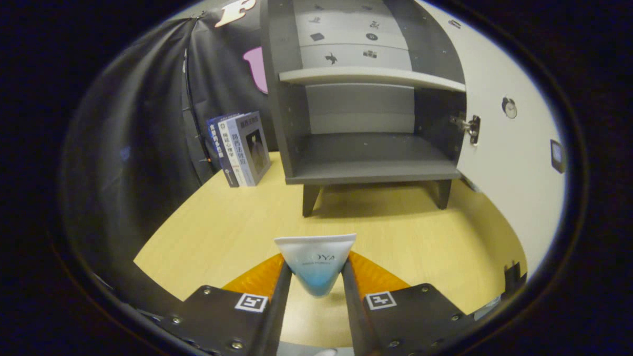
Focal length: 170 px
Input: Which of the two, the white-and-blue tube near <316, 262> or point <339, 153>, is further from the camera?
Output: Point <339, 153>
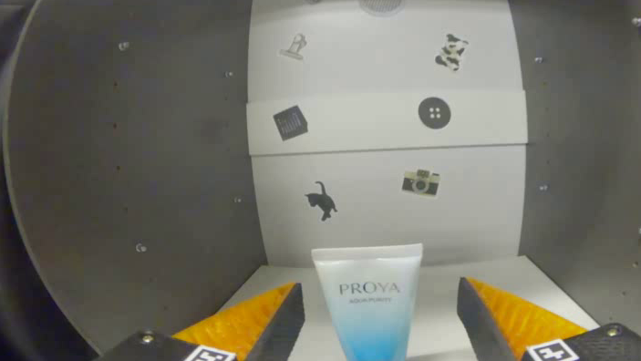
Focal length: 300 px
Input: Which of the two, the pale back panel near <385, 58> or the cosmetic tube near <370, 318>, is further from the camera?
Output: The pale back panel
